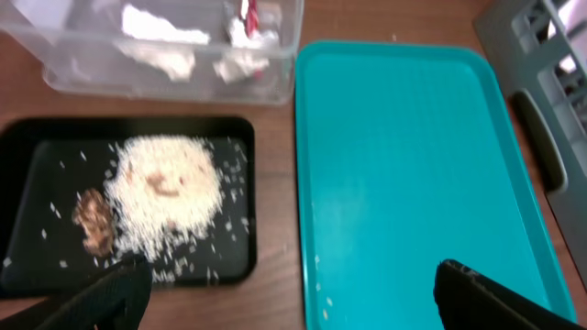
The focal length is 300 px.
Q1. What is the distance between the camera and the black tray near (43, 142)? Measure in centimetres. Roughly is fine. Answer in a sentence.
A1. Measured from the camera, the black tray is 35 cm away.

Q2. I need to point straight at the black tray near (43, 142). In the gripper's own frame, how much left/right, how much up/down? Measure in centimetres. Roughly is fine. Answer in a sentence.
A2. In the gripper frame, pointing the fingers straight at the black tray near (43, 142) calls for a shift of 30 cm to the left and 6 cm down.

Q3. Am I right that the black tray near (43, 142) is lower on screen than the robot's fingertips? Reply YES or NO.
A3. NO.

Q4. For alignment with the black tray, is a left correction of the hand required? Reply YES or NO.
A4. YES

